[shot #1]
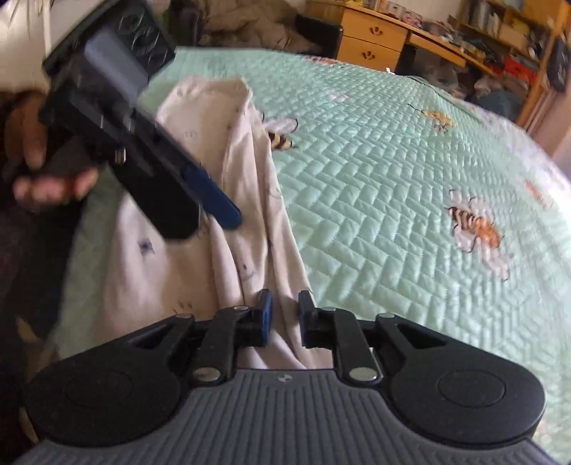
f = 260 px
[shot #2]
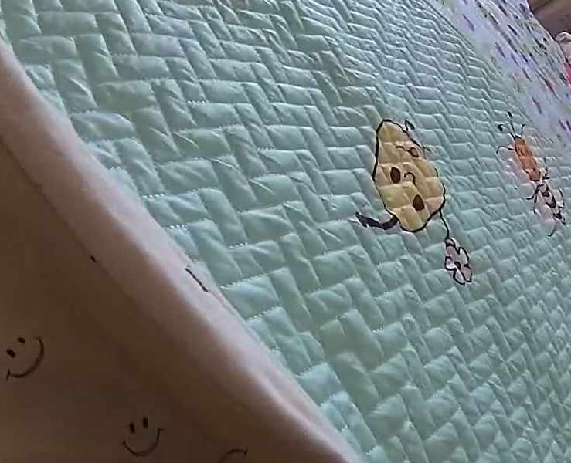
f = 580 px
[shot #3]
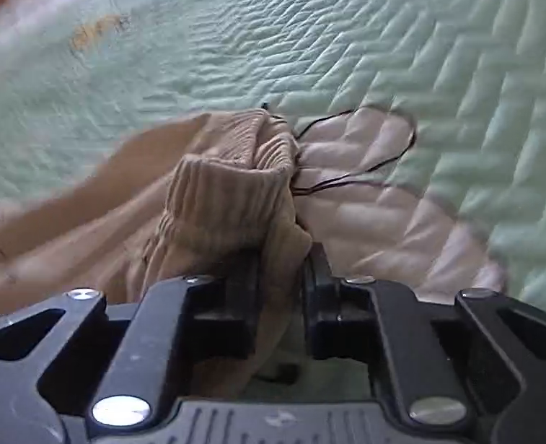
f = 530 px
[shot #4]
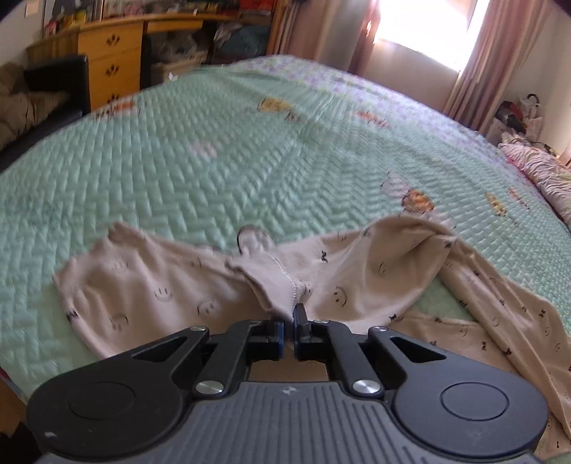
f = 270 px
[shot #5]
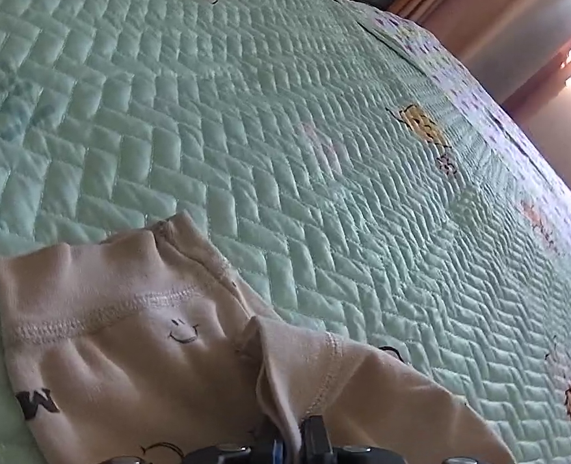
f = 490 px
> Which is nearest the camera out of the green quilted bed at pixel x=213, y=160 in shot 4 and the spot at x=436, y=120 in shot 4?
green quilted bed at pixel x=213, y=160 in shot 4
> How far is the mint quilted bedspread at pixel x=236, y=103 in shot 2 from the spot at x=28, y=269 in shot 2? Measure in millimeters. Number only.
162
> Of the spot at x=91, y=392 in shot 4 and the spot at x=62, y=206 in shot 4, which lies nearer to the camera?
spot at x=91, y=392 in shot 4
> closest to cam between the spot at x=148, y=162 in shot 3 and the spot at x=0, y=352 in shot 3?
spot at x=0, y=352 in shot 3
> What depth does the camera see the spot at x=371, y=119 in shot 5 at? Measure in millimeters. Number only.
464
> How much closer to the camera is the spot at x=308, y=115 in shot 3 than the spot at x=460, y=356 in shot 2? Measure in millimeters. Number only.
85
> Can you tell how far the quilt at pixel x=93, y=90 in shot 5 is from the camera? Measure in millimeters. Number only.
228
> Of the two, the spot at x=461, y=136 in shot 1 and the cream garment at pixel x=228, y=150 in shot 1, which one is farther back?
spot at x=461, y=136 in shot 1
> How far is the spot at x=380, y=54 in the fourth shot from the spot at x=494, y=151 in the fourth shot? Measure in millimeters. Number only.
1357
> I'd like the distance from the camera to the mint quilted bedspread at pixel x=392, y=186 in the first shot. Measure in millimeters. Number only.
279
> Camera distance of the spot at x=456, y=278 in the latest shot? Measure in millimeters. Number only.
362
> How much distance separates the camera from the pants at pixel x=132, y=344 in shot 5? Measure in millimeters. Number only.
145
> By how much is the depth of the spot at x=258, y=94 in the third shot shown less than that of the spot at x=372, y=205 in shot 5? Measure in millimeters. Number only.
66
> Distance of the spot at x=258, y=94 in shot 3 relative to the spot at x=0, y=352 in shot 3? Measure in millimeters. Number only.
225
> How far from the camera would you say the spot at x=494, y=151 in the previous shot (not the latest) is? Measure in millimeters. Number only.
1097
